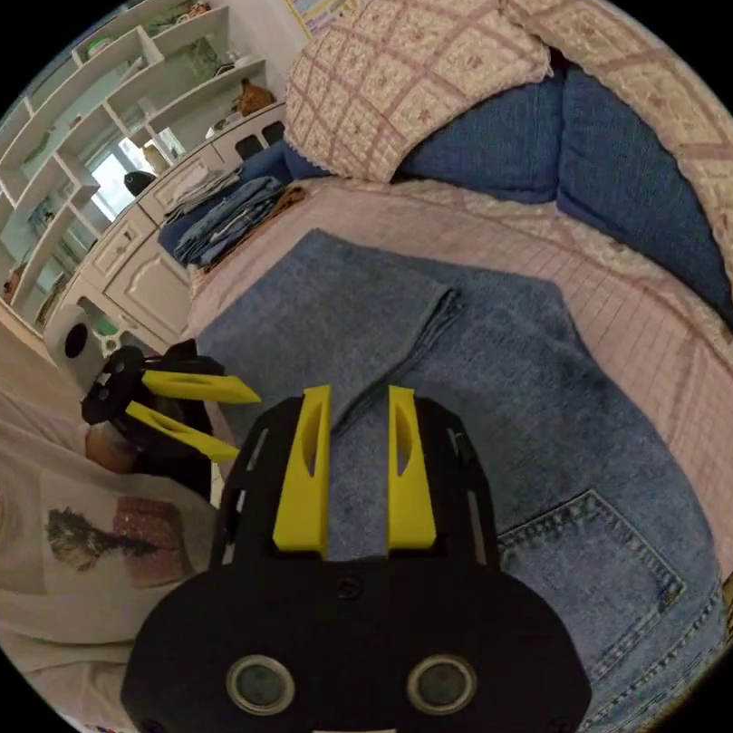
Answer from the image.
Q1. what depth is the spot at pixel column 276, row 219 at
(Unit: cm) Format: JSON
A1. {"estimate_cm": 89.8}

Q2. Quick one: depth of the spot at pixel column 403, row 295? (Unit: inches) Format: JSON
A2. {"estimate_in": 15.1}

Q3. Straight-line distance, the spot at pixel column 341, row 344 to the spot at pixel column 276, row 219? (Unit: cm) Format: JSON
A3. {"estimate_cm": 81.5}

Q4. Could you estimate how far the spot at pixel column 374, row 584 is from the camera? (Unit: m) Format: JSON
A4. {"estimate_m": 0.042}

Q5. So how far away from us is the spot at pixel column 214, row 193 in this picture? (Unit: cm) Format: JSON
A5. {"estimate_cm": 110.8}

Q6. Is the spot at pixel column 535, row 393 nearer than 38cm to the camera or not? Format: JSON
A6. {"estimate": true}

